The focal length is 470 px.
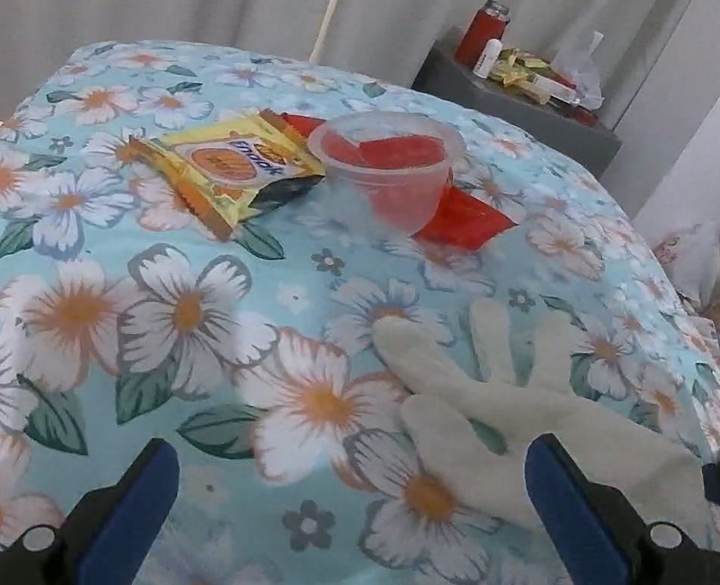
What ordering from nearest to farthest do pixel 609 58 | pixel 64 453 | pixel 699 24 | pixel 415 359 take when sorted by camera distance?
pixel 64 453
pixel 415 359
pixel 699 24
pixel 609 58

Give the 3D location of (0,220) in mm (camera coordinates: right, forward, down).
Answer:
(-178, 180, -39)

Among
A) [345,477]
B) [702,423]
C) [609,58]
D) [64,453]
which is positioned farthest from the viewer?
[609,58]

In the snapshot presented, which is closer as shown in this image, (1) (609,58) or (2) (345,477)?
(2) (345,477)

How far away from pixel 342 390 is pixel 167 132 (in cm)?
21.0

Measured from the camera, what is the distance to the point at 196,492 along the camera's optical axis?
0.14m

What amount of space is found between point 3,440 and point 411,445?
15.7 centimetres

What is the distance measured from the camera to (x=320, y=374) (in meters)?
0.19

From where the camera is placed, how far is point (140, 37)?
88.8 cm

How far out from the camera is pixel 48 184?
0.21m

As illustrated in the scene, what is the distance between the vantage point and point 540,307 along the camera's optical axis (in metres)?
0.27

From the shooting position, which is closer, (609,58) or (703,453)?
(703,453)

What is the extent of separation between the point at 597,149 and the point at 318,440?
4.176 ft

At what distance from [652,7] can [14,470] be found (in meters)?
1.77

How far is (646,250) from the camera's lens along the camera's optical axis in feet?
1.46

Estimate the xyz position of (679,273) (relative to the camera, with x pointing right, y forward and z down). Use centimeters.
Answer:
(107.7, 131.1, -8.0)

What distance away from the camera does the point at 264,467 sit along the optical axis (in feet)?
0.50

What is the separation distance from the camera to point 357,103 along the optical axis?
1.296 ft

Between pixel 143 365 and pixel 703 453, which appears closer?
pixel 143 365

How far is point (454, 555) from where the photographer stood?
0.15 meters

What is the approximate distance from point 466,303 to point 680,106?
4.374ft

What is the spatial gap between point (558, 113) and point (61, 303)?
116.4 cm

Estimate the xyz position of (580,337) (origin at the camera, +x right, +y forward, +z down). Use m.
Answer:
(0.136, 0.266, 0.026)
